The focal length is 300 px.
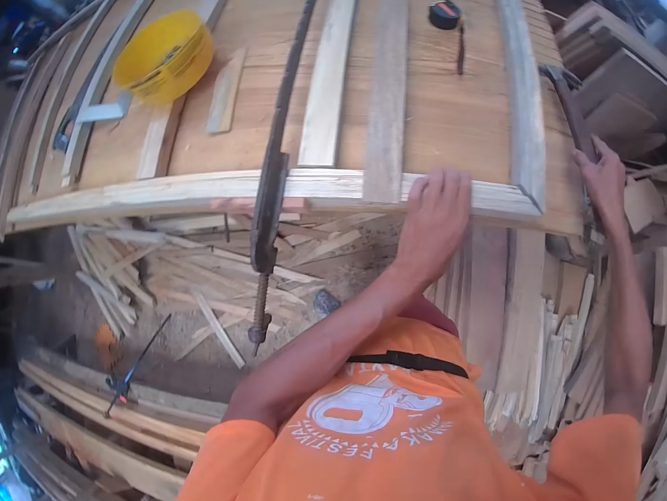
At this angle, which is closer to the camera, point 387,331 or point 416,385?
point 416,385

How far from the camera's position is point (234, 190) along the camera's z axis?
1.257 ft

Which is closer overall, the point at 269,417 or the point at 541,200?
the point at 269,417

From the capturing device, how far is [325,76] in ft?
1.234

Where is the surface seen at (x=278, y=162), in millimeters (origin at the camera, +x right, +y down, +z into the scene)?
(-71, -112, 359)

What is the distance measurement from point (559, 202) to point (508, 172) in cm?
14.8

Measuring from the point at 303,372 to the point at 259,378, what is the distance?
55 mm

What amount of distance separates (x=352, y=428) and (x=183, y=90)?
544 mm

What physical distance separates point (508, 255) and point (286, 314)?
3.705 feet

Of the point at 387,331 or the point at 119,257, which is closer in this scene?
the point at 387,331

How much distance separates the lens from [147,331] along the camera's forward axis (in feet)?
5.600

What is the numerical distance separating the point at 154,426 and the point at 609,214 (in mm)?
1825

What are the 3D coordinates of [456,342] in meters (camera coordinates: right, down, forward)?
(0.213, 0.159, 0.468)

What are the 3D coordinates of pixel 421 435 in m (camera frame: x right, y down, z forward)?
(0.075, 0.164, 0.217)

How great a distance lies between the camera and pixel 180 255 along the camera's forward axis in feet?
5.207

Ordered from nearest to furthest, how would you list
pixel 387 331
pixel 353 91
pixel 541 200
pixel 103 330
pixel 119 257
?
pixel 541 200, pixel 353 91, pixel 387 331, pixel 119 257, pixel 103 330

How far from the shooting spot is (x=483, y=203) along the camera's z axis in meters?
0.341

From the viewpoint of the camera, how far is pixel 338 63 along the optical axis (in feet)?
1.231

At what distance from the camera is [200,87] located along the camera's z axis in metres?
0.437

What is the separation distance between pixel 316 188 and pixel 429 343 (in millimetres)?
293

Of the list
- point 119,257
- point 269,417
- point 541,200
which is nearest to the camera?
point 269,417

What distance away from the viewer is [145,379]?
1.730 m

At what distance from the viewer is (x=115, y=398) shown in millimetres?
1162
